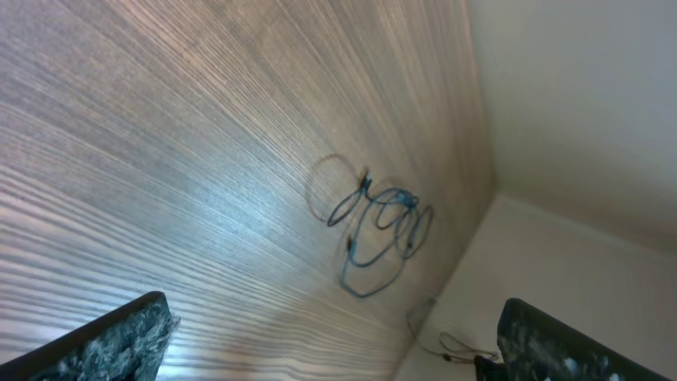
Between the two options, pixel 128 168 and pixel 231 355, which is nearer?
pixel 128 168

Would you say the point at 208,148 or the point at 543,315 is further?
the point at 208,148

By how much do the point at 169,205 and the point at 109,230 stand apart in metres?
0.048

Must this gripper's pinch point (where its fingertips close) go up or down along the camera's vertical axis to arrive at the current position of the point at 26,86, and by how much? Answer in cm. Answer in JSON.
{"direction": "up", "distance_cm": 9.6}

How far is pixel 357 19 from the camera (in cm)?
37.4

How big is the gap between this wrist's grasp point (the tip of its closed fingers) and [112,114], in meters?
0.231

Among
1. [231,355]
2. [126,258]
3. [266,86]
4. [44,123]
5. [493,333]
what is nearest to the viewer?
[44,123]

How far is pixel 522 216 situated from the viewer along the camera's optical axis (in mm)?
993

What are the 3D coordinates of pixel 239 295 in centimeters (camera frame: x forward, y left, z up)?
(39.6, 11.5, -12.1)

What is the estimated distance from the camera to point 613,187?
2.369ft

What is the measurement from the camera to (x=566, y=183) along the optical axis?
80.5 centimetres

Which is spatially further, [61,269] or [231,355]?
[231,355]

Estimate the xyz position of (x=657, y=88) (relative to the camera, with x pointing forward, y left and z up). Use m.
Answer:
(0.482, -0.452, 0.146)

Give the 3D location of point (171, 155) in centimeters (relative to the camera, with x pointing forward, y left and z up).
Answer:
(28.0, 13.7, 3.0)

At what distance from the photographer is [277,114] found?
343 mm

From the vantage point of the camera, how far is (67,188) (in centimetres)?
23.5

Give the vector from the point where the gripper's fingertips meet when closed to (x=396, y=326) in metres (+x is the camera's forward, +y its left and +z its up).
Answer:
(0.719, -0.136, -0.288)

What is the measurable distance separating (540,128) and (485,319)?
527 mm

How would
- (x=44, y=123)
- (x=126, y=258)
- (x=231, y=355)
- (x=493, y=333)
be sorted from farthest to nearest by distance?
(x=493, y=333) → (x=231, y=355) → (x=126, y=258) → (x=44, y=123)

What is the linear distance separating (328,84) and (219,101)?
0.132 meters

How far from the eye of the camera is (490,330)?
2.972 ft

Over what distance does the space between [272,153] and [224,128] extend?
62mm

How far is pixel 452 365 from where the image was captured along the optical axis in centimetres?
91.2

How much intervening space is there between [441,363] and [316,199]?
2.416 ft

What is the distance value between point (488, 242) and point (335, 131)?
770 mm

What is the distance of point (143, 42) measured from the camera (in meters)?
0.237

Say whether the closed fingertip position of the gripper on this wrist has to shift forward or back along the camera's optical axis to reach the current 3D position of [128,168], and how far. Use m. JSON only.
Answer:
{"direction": "forward", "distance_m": 0.164}
